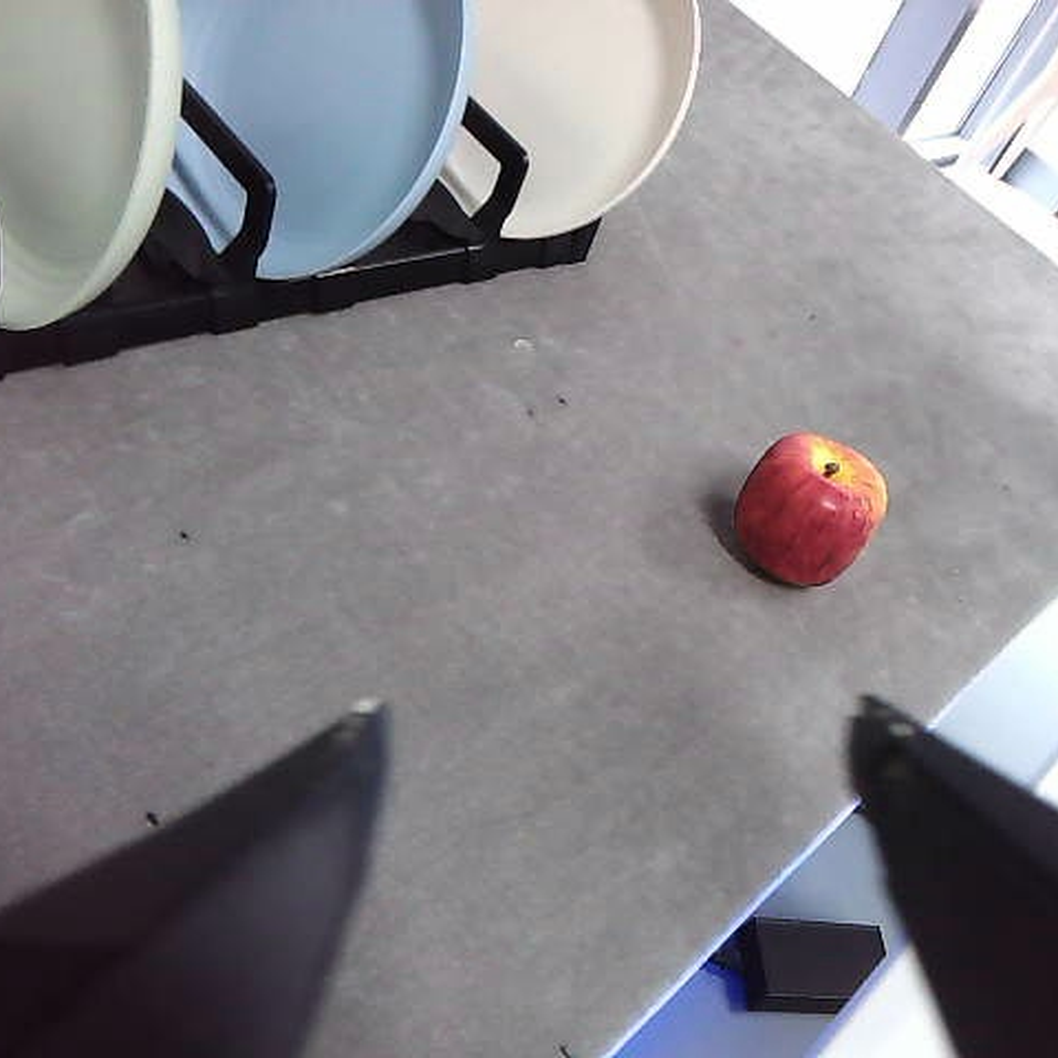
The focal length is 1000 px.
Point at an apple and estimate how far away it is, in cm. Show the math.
Location: (810, 508)
Edges: (767, 569), (848, 448)
Size in pixels = √((848 − 767)² + (569 − 448)²) = 146 px
Physical size ≈ 7.4 cm
Depth = focal length × physical size / size in pixels = 1000 × 7.4 / 146 = 50.7 cm
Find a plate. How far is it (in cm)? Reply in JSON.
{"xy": [344, 93], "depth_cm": 49.8}
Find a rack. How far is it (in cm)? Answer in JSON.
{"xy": [181, 287], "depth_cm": 47.5}
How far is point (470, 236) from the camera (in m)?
0.58
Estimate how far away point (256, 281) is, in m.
0.49
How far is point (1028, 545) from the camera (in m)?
0.63
